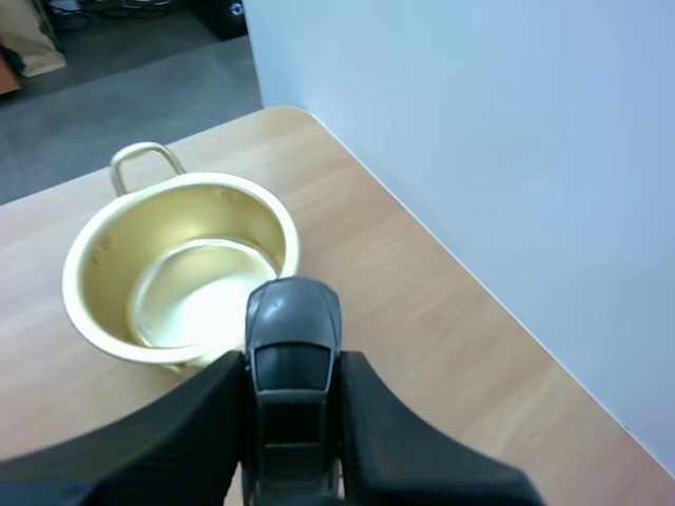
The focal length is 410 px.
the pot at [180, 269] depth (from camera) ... 14 inches
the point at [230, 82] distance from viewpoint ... 70 inches
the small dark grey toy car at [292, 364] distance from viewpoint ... 4 inches
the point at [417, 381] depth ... 12 inches
